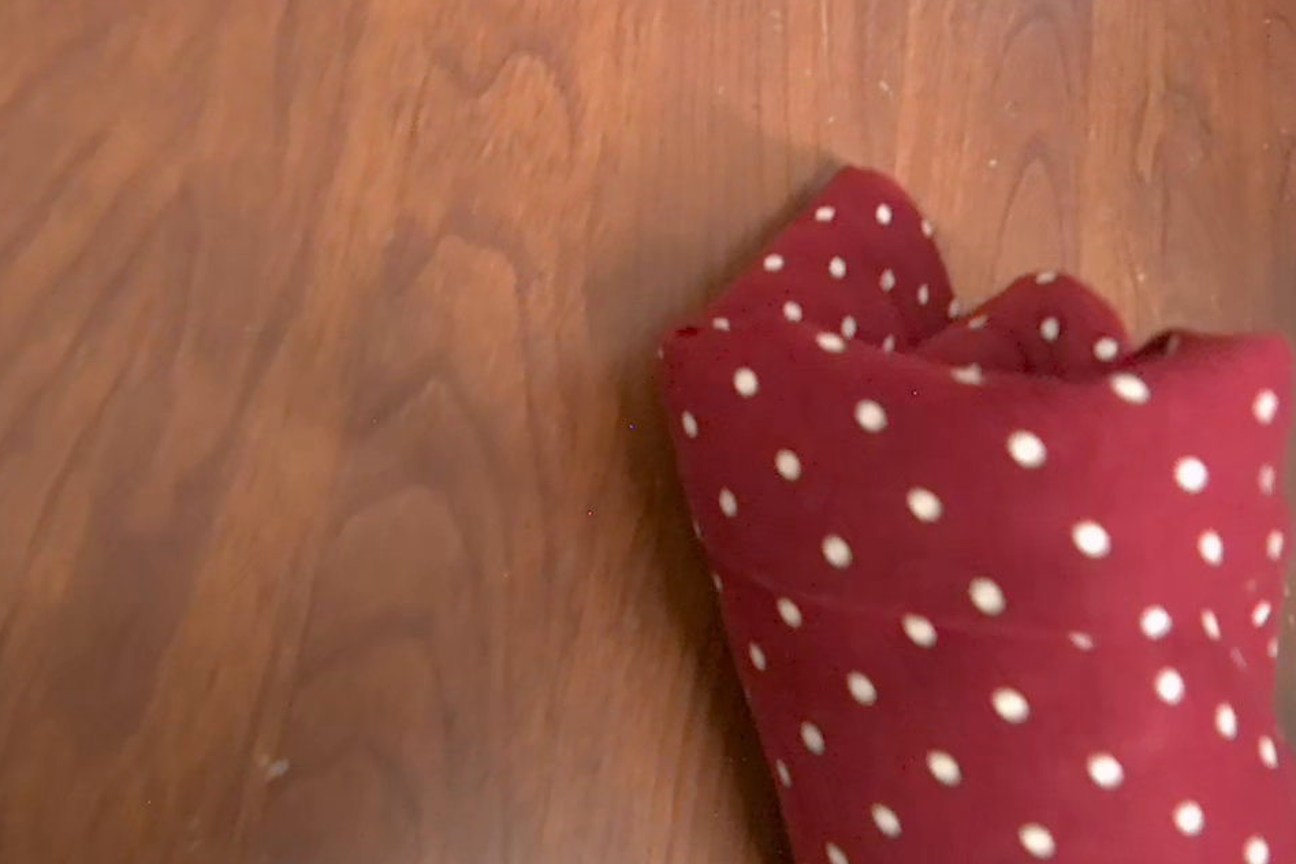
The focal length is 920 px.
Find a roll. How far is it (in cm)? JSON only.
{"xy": [997, 619], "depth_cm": 11.8}
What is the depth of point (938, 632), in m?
0.122
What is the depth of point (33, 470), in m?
0.111
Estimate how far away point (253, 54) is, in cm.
13.0
